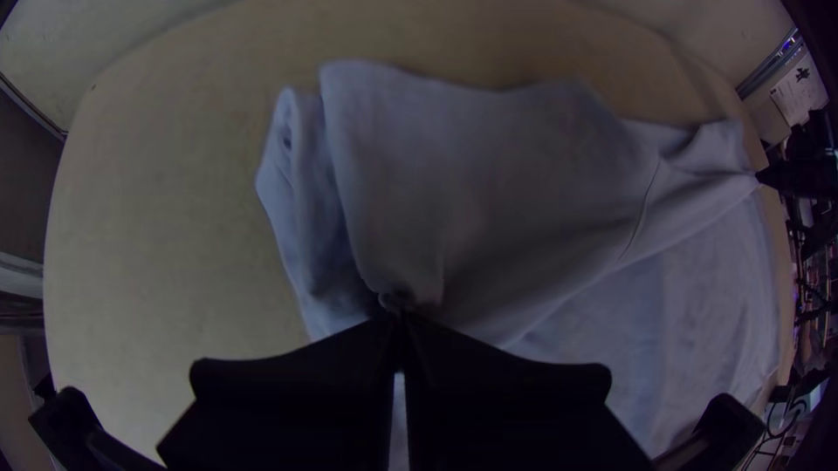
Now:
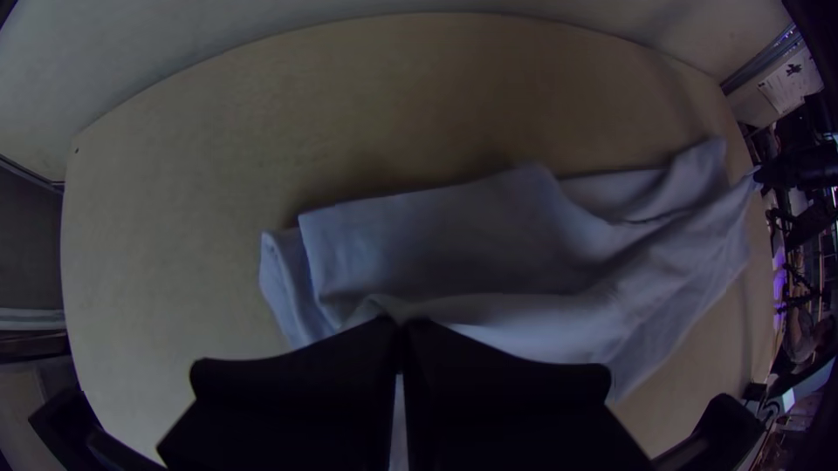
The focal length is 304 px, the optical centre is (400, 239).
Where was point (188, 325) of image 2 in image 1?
[168, 243]
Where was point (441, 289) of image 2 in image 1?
[493, 194]
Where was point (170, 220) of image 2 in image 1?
[176, 131]
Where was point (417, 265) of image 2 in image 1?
[464, 165]
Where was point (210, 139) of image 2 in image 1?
[236, 58]
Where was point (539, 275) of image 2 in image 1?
[597, 200]
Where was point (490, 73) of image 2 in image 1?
[524, 26]
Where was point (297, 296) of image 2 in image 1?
[311, 187]
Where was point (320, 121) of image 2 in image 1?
[356, 43]
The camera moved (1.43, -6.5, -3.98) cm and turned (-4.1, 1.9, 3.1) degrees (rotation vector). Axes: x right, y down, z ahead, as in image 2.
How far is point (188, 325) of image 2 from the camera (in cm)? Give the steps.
Same point in image 1: (168, 243)
Lens distortion: too large to triangulate
Estimated depth ≈ 17.9 cm
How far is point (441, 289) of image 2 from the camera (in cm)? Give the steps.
Same point in image 1: (493, 194)
Lens distortion: small
Corrected for the turn = (493, 194) rotated by (4.1, -1.9, -3.1) degrees = (480, 167)
Parallax in y = 167 - 289 = -122 px
Pixels from centre = 167 - 239 = -72 px
Depth = (focal length · move down - pixels from centre · move ahead) / parallax = (304 · (-6.5) - (-72) · (-3.98)) / (-122) = (-1976 - 286.56) / (-122) = -2262.56 / (-122) = 18.5 cm
